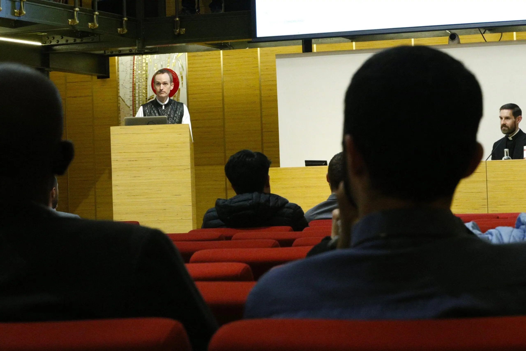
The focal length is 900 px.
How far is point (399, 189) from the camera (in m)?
3.280
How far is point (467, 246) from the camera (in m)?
3.251
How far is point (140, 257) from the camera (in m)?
3.342
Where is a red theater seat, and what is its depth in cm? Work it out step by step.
Position in the image: (253, 257)
Edges: (190, 259), (305, 254)
Span in the image = √((305 - 190)² + (259 - 254)²) = 115 px
Physical span ≈ 49.3 cm
Distance from the camera = focal length × physical span / span in the image = 900 × 49.3 / 115 = 385.8 cm
